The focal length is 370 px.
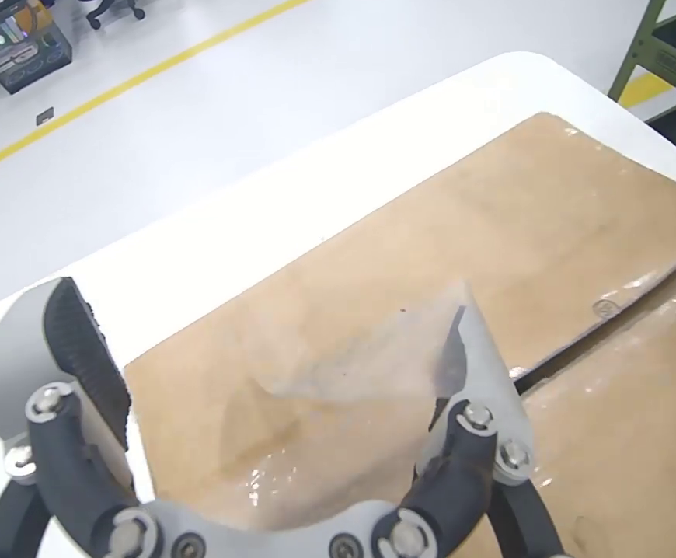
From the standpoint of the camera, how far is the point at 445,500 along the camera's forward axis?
72mm

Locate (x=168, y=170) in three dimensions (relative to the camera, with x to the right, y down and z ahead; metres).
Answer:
(-0.686, -0.446, 1.434)

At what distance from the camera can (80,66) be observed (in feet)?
6.605

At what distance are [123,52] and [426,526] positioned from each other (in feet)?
8.833

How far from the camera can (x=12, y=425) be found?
69mm

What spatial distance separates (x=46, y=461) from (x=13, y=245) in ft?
6.076

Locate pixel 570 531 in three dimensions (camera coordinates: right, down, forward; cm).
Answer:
(9.1, 9.8, 14.9)

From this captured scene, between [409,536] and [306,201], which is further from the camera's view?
[306,201]

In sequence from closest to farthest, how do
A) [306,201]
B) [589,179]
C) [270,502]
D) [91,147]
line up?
[270,502] → [589,179] → [306,201] → [91,147]

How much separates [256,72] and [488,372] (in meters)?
1.890

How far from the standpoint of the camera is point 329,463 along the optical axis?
0.548 ft

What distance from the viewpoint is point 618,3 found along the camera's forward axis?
1.550m

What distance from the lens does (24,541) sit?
0.063 meters

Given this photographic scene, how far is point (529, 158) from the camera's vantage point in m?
0.238

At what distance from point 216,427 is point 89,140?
198.9 centimetres

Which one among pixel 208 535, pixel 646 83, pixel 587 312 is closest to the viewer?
pixel 208 535

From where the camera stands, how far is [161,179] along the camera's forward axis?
1419 millimetres

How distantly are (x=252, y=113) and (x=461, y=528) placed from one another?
168.4 cm

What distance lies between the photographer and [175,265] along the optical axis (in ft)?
1.445

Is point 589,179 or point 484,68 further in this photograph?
point 484,68

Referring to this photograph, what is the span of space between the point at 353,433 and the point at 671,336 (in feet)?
0.486

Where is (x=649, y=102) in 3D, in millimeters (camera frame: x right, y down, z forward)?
(996, -564, 1295)
